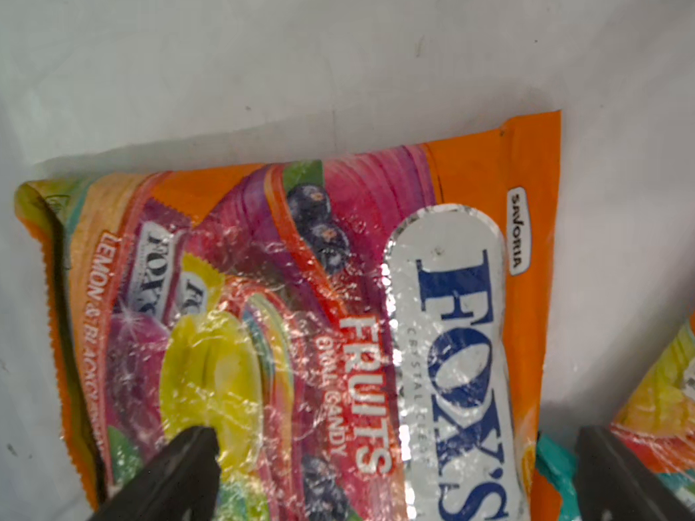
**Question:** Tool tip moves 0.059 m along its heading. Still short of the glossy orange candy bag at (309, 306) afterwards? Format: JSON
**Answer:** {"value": false}

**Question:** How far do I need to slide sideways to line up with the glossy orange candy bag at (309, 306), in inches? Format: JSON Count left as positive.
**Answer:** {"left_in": 1.0}

